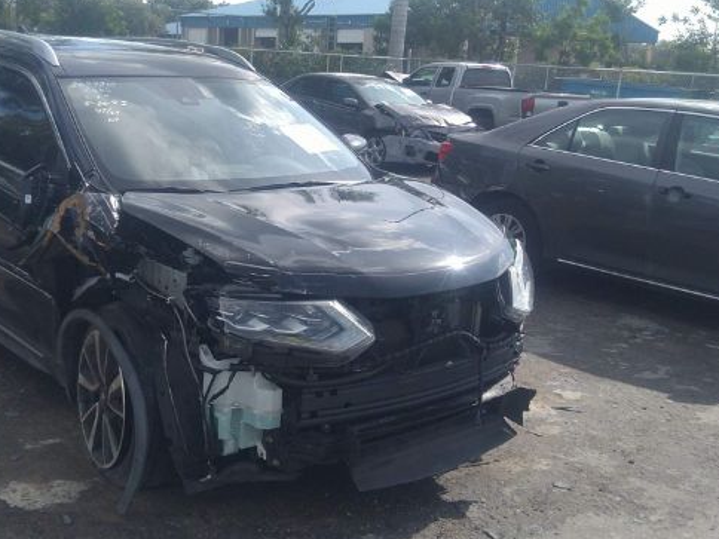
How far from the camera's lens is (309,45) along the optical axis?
37.5 m

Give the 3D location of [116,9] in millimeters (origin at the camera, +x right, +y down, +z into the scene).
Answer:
(-9212, -9864, 37702)

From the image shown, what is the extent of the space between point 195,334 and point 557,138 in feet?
17.1

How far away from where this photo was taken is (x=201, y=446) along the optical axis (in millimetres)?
3820

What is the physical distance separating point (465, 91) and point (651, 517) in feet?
54.1

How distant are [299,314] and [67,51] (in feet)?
7.99

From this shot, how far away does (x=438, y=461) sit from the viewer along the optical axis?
412 cm

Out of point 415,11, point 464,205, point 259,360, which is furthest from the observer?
point 415,11

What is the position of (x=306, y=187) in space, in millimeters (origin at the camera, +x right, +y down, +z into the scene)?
(-260, -401, 4936)

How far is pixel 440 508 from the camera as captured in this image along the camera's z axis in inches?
172

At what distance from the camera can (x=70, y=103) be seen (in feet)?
15.9

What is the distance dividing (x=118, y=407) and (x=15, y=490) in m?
0.60

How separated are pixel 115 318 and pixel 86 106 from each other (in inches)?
50.1

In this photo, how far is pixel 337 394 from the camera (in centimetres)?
382

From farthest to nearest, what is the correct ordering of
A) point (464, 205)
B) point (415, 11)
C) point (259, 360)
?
point (415, 11) → point (464, 205) → point (259, 360)

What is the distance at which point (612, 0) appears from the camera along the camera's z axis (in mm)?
45257

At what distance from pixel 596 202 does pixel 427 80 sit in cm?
1550

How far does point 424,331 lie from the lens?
407 cm

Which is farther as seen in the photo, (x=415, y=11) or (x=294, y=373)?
(x=415, y=11)

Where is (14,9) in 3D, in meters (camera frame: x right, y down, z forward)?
(-11.56, -8.71, 33.08)

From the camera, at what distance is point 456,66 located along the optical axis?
21299 millimetres

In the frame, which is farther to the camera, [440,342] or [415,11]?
[415,11]
